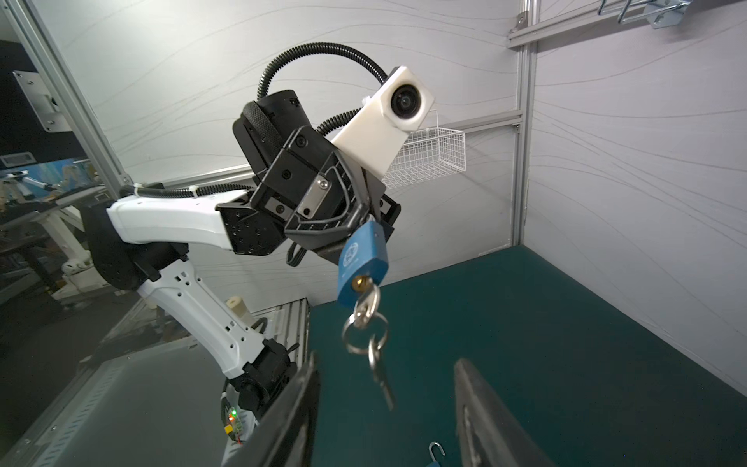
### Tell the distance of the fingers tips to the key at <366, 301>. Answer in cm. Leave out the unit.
2.6

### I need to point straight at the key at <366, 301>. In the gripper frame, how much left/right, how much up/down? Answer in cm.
0.6 left / 2.2 up

